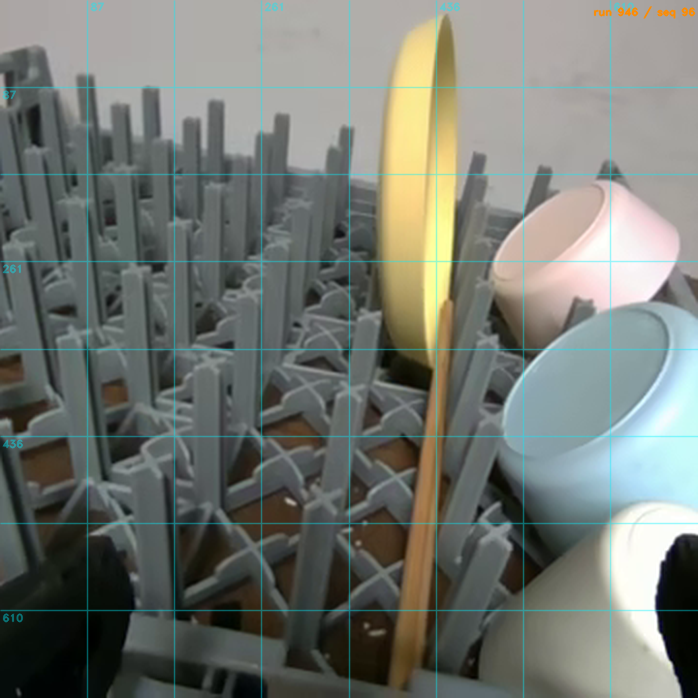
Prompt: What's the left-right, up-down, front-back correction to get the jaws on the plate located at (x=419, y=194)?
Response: 14 mm right; 15 mm up; 190 mm forward

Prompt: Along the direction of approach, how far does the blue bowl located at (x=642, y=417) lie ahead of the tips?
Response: 119 mm

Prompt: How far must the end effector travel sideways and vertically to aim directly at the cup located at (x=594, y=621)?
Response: 58 mm right; 70 mm down

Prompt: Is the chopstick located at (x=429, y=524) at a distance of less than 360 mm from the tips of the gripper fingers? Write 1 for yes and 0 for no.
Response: 1

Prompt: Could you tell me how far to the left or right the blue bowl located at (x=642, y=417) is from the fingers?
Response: 91 mm right

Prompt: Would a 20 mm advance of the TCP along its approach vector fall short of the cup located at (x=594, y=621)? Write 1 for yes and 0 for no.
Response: 1

